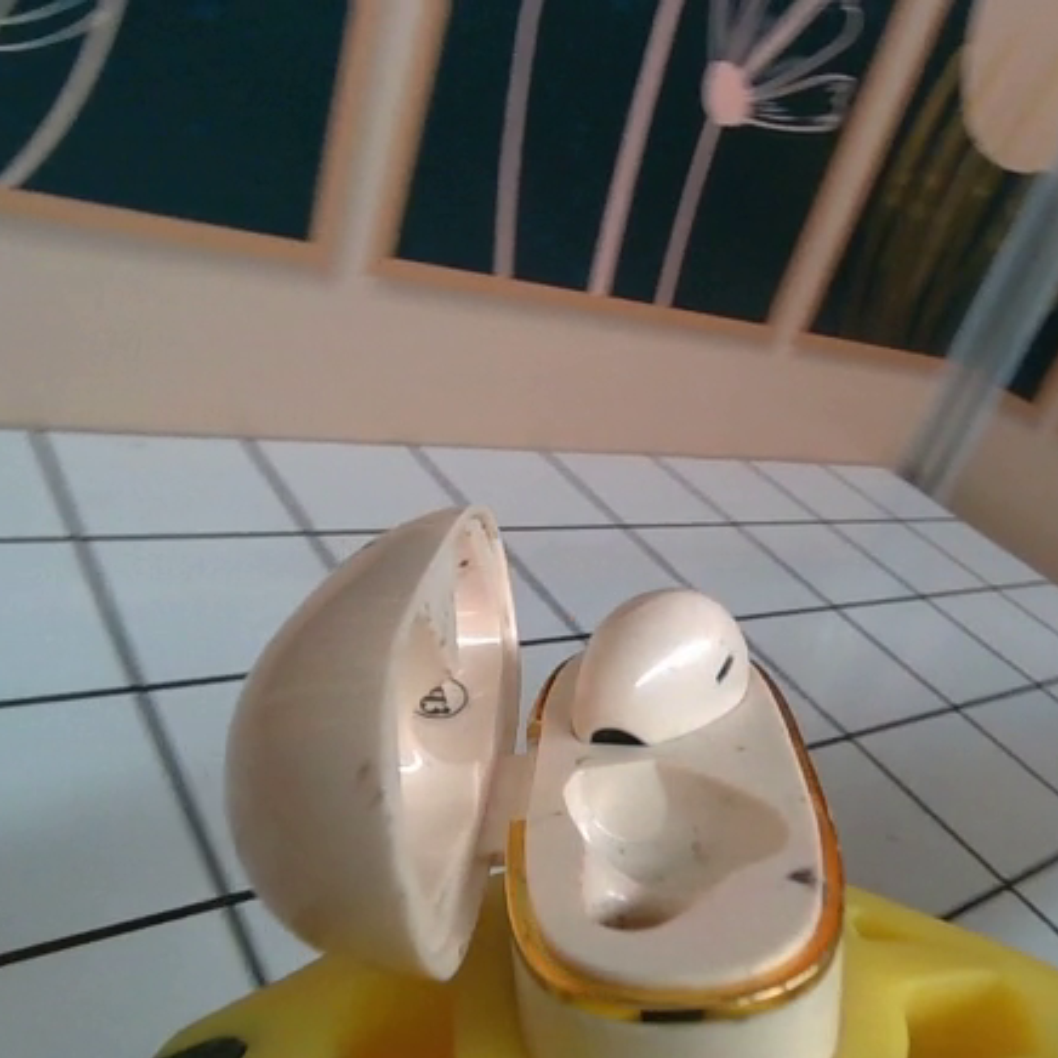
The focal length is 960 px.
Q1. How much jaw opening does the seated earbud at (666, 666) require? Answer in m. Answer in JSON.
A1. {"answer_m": 0.015}

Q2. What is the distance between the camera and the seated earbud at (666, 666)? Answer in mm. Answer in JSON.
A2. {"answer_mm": 81}

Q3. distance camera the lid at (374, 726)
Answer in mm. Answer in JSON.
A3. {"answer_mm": 58}

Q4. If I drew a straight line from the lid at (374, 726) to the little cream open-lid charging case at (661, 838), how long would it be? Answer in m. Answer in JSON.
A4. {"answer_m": 0.024}

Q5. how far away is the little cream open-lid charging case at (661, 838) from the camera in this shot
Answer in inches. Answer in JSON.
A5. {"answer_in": 2.8}

